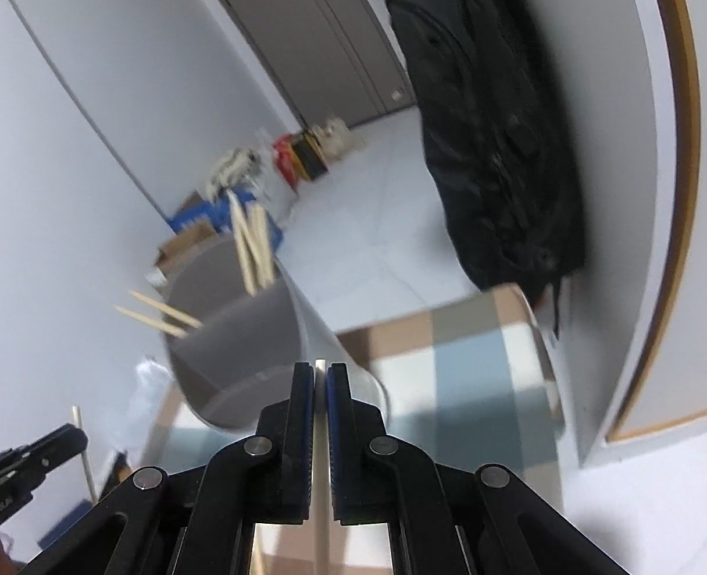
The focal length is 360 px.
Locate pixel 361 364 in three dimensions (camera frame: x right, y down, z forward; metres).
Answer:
(0.008, 0.075, 0.346)

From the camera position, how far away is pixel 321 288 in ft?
3.968

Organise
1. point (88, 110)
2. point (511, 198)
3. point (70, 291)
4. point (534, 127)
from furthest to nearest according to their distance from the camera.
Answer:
point (88, 110) > point (70, 291) > point (511, 198) > point (534, 127)

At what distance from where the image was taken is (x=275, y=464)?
76mm

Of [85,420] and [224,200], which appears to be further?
[224,200]

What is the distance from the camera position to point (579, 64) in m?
0.187

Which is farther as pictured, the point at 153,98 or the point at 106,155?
the point at 153,98

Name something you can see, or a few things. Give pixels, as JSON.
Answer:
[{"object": "chopstick", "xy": [321, 516]}]

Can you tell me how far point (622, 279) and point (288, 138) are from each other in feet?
6.396

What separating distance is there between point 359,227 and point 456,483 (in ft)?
4.415

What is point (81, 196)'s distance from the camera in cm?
96.4

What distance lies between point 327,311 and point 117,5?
1.871 m

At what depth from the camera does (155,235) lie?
125.8 cm

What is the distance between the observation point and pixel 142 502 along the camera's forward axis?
0.180 ft

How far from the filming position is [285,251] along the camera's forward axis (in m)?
1.504

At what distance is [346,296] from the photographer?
44.29 inches

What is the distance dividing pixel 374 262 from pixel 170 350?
0.976 m

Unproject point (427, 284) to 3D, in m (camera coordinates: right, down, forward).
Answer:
(0.211, -0.009, 1.004)
